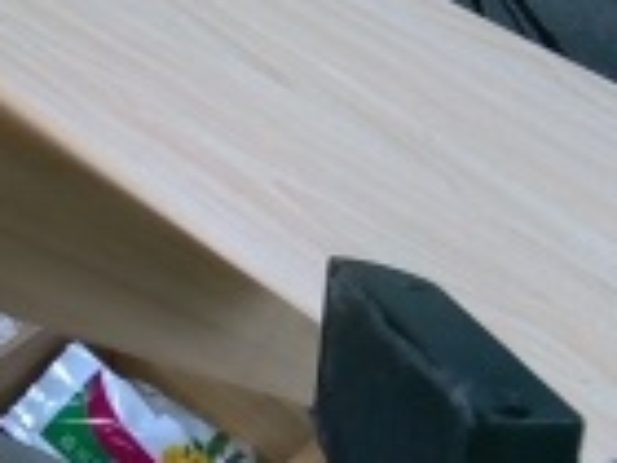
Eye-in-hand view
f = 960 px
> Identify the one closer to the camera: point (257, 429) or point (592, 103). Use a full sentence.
Between point (257, 429) and point (592, 103), the lens is nearest to point (257, 429).
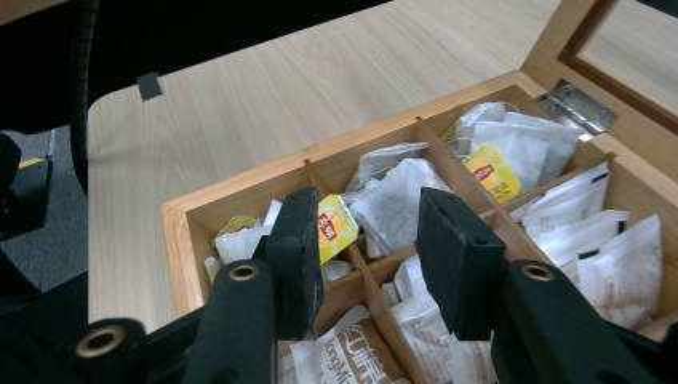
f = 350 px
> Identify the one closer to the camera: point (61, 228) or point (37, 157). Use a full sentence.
Between point (61, 228) and point (37, 157), the lens is nearest to point (61, 228).
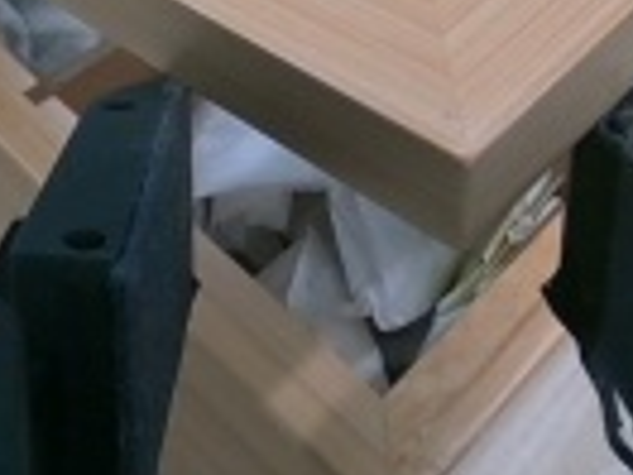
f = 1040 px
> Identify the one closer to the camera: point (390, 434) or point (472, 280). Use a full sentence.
Between point (390, 434) and point (472, 280), the lens is nearest to point (390, 434).
